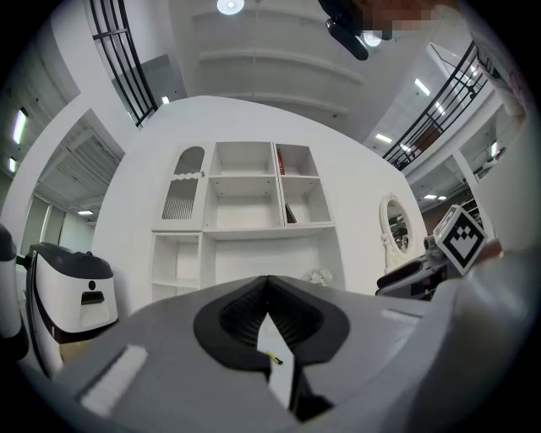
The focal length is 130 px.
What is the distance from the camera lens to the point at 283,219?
634mm

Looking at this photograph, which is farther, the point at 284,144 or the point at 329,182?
the point at 329,182

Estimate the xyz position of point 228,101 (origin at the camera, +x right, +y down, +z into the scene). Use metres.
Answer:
(-0.585, -1.751, 1.561)

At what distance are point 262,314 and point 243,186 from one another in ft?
2.52

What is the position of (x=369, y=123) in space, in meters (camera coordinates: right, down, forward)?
(3.834, -3.323, 3.360)

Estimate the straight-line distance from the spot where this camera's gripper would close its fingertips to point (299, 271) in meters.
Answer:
0.77

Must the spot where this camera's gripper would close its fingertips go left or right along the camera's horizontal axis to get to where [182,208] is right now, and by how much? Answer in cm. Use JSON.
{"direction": "left", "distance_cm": 43.9}

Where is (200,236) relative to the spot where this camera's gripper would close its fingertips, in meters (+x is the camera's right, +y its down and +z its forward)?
(-0.317, 0.055, 0.450)

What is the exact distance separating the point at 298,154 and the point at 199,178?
2.459ft

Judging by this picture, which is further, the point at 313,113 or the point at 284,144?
the point at 313,113

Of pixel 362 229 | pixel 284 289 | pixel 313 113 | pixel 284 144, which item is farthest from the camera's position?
pixel 313 113

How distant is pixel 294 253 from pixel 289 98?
17.184 feet

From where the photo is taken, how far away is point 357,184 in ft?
3.71

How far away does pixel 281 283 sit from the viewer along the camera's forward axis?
0.302ft

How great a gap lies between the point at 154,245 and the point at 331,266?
965 mm

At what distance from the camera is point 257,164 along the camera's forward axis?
3.422ft

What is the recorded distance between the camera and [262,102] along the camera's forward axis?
3665mm

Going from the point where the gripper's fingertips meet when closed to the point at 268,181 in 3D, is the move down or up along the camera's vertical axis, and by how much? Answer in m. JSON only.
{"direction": "up", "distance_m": 0.250}

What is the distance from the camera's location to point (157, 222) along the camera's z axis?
21.33 inches

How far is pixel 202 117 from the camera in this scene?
1324mm

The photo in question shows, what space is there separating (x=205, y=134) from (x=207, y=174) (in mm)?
889

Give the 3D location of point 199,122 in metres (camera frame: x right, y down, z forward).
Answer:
(-0.837, -1.139, 1.282)

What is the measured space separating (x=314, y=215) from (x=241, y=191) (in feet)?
1.74

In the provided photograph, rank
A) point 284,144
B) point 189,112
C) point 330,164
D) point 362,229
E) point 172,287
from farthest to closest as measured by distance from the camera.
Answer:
1. point 189,112
2. point 330,164
3. point 362,229
4. point 284,144
5. point 172,287

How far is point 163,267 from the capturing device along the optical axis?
22.03 inches

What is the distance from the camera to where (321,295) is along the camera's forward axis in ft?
0.23
